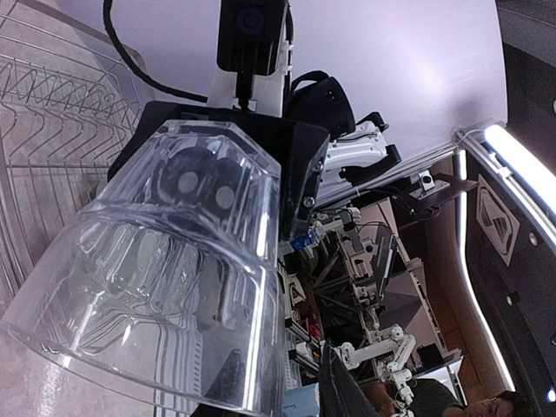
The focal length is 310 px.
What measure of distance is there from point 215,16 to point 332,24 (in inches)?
9.86

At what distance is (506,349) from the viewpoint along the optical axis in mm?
3205

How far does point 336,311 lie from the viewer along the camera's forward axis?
369.2 cm

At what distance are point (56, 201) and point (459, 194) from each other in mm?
894

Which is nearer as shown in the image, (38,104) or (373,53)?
(38,104)

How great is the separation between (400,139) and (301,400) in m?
0.720

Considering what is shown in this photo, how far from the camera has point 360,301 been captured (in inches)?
135.48

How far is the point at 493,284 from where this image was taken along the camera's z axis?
353.5cm

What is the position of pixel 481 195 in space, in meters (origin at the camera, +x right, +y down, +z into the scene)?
(2.579, -0.168, 3.321)

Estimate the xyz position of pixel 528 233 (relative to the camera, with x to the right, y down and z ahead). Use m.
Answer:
(2.669, 0.258, 2.516)

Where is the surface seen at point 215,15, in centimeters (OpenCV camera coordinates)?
(-13.0, -40.0, 53.8)

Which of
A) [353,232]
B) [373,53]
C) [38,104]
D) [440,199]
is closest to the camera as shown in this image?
[38,104]

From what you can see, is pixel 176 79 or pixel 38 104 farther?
pixel 176 79

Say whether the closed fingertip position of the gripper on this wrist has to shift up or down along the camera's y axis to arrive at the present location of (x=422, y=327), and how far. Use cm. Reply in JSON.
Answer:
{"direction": "down", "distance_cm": 140.4}

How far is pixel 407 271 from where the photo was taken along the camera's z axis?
3.524 m

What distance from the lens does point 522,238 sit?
105.56 inches

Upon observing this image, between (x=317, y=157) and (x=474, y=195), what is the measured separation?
4226mm

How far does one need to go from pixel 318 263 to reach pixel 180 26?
359.5 centimetres

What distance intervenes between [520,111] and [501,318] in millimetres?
2749

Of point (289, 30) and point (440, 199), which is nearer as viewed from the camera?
point (289, 30)

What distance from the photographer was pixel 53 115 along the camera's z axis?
0.360 m

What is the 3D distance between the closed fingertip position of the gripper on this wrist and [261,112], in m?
0.146

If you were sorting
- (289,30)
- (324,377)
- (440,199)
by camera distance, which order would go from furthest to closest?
1. (440,199)
2. (289,30)
3. (324,377)

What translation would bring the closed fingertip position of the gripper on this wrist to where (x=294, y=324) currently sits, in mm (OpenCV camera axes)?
(50, 320, 846)

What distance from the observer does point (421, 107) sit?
72.4cm

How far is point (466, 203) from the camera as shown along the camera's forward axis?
370.6 centimetres

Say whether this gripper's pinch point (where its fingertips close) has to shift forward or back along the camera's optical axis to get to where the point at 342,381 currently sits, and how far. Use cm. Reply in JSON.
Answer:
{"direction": "back", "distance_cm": 2.3}
